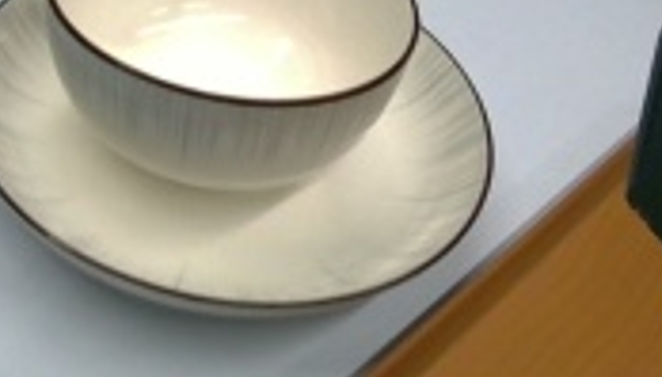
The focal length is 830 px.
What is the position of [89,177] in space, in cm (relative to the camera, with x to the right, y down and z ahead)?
(-8.1, -0.4, 26.9)

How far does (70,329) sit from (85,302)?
0.033 feet

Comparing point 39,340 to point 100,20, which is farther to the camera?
point 100,20

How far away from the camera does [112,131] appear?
9.07 inches

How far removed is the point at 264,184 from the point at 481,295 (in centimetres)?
8.0

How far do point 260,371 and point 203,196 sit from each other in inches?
2.58

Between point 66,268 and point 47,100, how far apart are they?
0.222ft

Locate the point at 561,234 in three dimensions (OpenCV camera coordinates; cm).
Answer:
(8.0, 1.5, 30.6)

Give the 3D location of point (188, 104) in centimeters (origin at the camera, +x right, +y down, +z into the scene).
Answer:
(-3.7, -2.2, 21.0)

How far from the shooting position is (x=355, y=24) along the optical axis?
28.5 centimetres

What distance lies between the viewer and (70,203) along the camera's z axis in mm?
256

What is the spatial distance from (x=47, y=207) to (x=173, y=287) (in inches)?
2.26

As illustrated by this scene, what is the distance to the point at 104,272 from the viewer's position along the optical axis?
0.711ft

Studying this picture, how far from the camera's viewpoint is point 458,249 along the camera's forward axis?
0.294m

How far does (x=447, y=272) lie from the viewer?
28.6cm

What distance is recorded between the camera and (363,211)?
0.945 feet

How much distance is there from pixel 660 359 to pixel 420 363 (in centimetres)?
8.3

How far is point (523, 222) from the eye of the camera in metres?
0.312

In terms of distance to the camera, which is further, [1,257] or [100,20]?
[100,20]

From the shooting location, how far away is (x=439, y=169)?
0.296m
